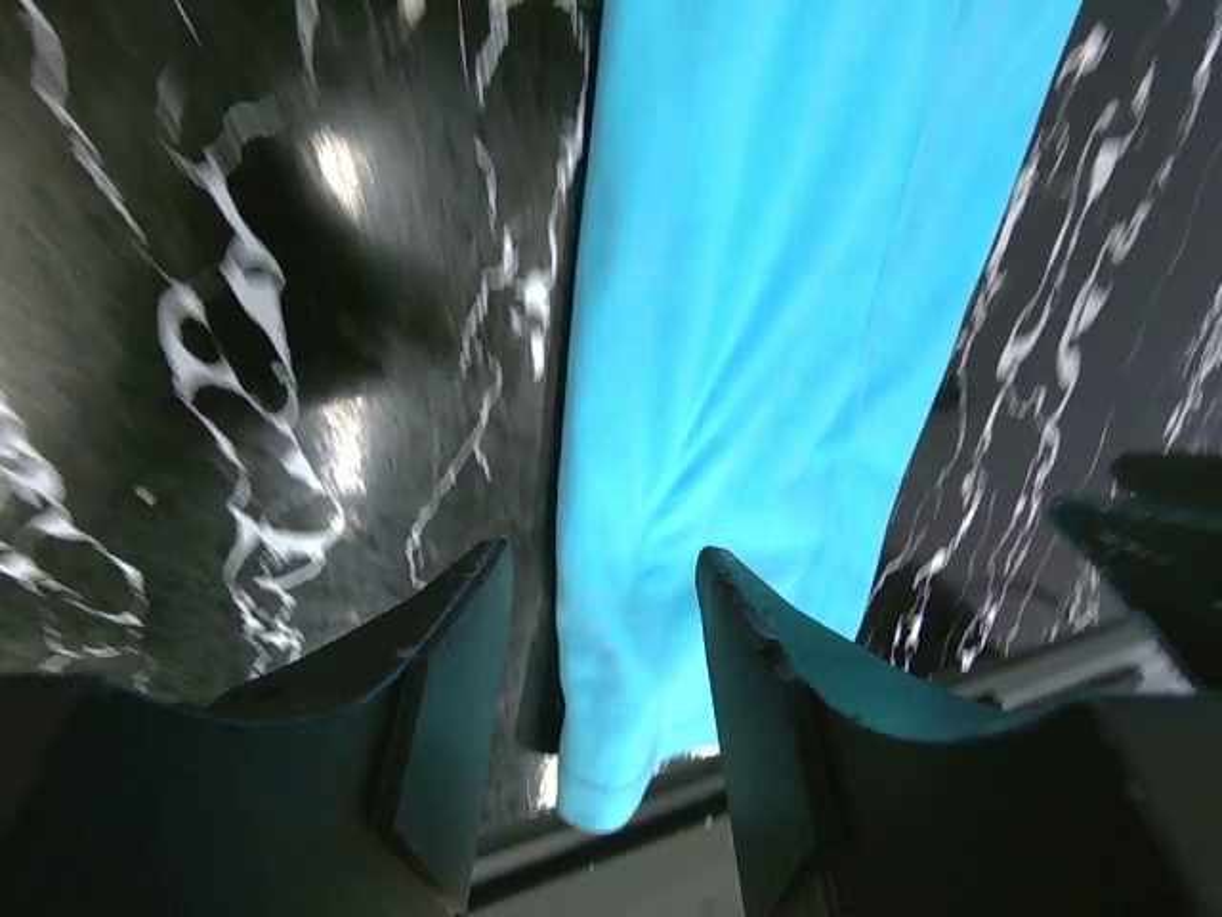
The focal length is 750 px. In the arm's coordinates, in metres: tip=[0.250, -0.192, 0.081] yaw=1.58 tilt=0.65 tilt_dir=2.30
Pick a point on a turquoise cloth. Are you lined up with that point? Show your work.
Turquoise cloth: pixel (804, 161)
Going straight down, the gripper lands at: (481, 439)
Offset right in the image ≈ 0.096 m
Offset up in the image ≈ 0.069 m
Image right, in the arm's axes = (cos(yaw), sin(yaw)) = (cos(1.58), sin(1.58)) = (-0.009, 1.000)
Image up, in the arm's axes = (-sin(yaw), cos(yaw)) = (-1.000, -0.009)
Move = offset right * image right + offset up * image up = 0.096 * (-0.009, 1.000) + 0.069 * (-1.000, -0.009) = (-0.070, 0.095) m
Target = tip + move = (0.250, -0.192) + (-0.070, 0.095) = (0.180, -0.097) m
Distance to move = sqrt((-0.070)^2 + 0.095^2) = 0.118 m
Lined up (within 0.02 m)? 0.118 >= 0.02, so no
